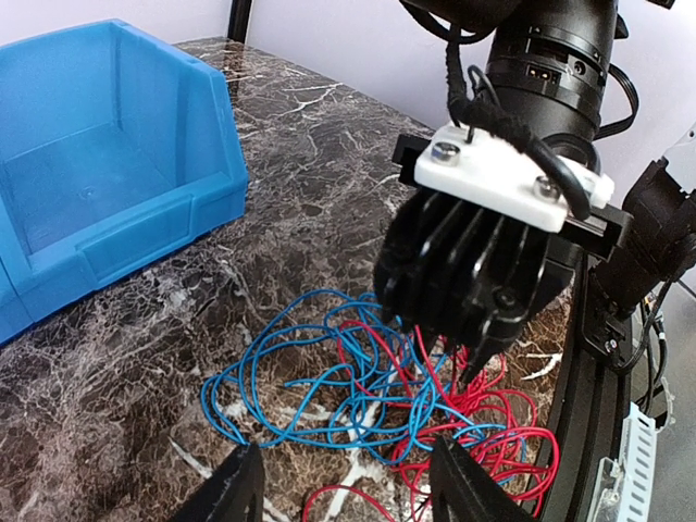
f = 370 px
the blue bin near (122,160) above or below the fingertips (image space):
Above.
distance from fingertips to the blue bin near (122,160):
12.2 inches.
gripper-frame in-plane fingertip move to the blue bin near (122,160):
7.7 inches to the left and 2.1 inches up.
